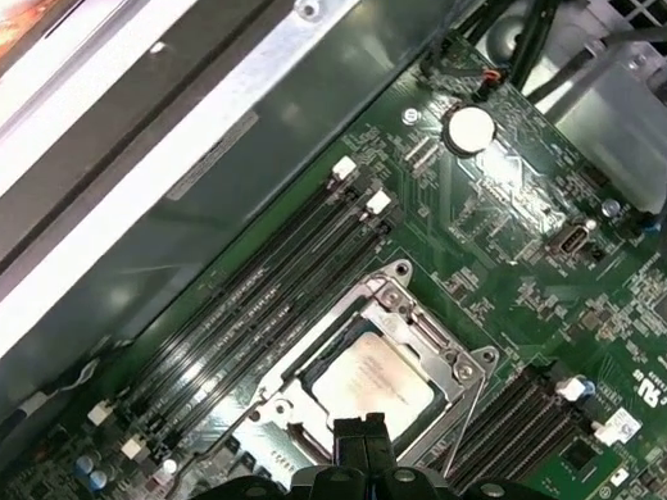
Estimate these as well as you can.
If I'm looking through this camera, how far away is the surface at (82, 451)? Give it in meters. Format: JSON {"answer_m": 0.230}
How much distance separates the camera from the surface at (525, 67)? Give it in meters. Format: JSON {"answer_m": 0.240}
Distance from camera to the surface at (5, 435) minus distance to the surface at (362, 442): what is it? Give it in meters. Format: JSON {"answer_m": 0.043}
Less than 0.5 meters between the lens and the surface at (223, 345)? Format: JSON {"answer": true}
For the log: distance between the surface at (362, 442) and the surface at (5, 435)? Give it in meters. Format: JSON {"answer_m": 0.133}
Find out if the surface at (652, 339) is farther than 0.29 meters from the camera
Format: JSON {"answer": false}
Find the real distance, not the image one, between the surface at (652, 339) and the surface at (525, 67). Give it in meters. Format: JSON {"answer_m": 0.139}
